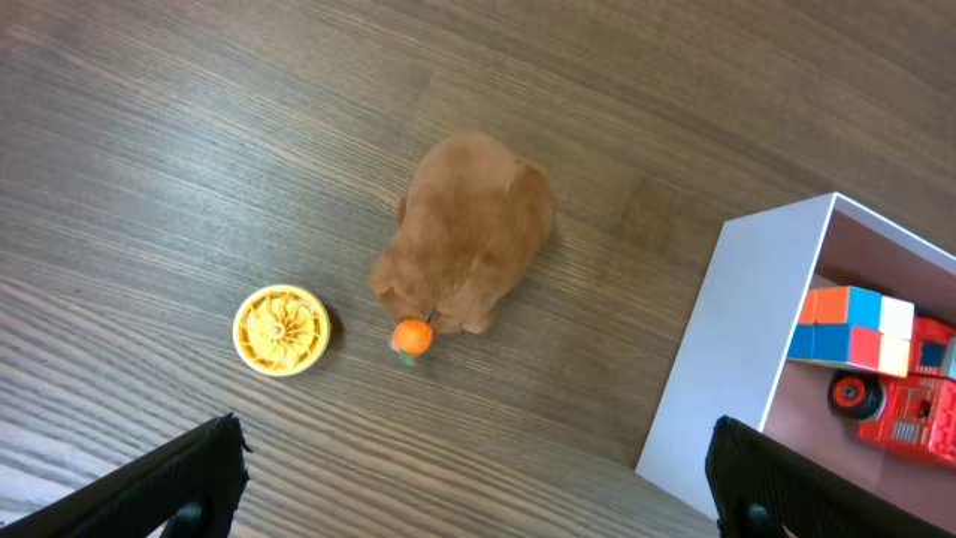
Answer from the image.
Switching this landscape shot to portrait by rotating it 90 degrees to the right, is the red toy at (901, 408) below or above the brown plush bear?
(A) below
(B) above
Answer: (A) below
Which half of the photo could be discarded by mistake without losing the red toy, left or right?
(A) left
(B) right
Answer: (A) left
